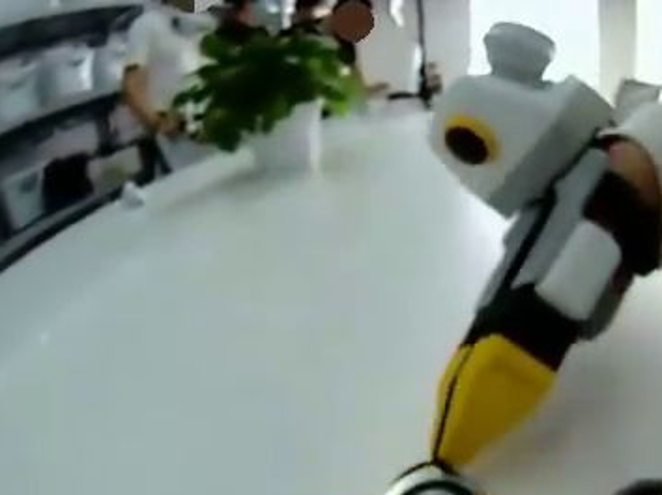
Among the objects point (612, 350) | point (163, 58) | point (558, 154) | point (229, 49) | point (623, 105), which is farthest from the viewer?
point (163, 58)

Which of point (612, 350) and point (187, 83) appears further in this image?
point (187, 83)

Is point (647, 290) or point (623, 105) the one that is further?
point (623, 105)

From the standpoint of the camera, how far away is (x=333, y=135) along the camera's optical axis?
125.1 centimetres

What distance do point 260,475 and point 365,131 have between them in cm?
117.3

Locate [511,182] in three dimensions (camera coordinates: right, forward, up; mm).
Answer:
(82, 170, 33)

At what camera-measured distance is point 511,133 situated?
6.07 inches

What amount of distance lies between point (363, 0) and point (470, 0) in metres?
3.329

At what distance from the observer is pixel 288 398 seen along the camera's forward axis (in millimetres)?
197

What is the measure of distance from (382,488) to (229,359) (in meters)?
0.137

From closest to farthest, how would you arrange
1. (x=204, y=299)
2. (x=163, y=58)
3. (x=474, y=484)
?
1. (x=474, y=484)
2. (x=204, y=299)
3. (x=163, y=58)

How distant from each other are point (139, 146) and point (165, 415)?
268.2 centimetres

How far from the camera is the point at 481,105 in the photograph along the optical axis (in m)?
0.159

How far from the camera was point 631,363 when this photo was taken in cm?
16.3

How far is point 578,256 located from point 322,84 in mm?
654

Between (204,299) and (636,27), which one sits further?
(636,27)

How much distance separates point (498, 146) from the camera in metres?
0.162

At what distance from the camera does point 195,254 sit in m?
0.436

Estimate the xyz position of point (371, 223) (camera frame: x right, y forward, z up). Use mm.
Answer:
(42, 418, 26)

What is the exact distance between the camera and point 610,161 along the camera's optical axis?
0.420 feet

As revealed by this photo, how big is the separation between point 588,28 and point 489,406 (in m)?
5.366

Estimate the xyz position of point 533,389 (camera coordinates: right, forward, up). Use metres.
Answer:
(0.067, 0.113, -0.046)

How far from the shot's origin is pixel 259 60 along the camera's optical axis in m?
0.646
